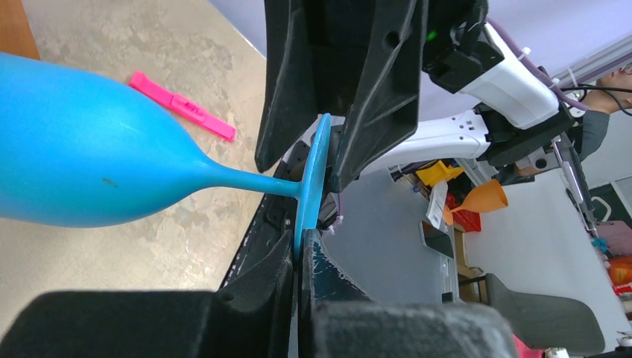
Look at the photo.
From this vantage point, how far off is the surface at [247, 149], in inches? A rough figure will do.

21

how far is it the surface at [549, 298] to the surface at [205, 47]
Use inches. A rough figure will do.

97

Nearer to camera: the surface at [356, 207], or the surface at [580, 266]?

surface at [356, 207]

